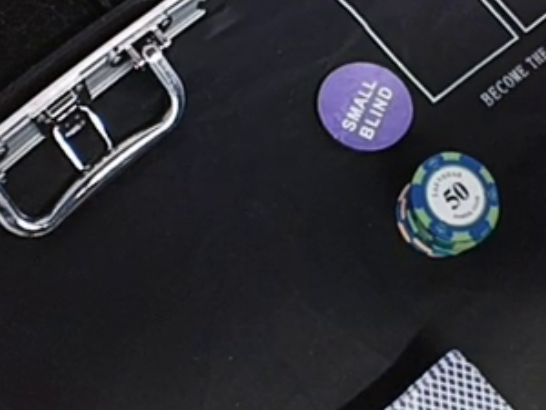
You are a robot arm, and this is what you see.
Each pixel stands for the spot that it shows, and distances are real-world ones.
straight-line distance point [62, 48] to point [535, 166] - 9.3 in.
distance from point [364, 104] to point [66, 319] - 6.7 in.
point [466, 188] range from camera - 10.1 in.
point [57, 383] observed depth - 10.0 in.
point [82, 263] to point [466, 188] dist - 6.7 in.
